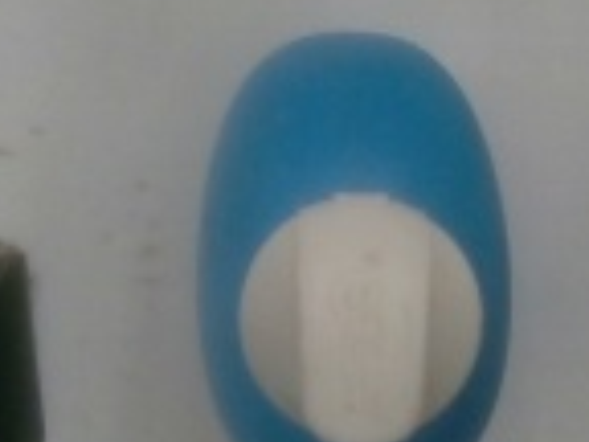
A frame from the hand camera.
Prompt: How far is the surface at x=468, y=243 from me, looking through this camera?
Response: about 12.9 cm

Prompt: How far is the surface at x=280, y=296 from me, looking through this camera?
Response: about 11.7 cm

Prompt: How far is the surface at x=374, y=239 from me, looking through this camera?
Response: about 11.7 cm

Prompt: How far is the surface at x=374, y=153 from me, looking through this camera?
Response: about 13.6 cm

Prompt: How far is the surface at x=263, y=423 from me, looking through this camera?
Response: about 13.9 cm

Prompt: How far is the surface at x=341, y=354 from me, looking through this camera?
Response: about 11.1 cm

